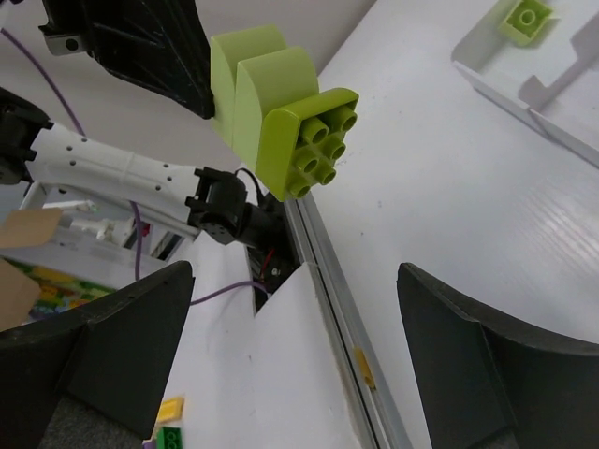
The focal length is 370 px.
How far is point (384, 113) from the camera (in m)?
0.502
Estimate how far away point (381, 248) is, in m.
0.405
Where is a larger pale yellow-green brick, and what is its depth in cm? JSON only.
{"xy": [279, 79], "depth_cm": 14.4}
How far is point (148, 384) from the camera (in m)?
0.109
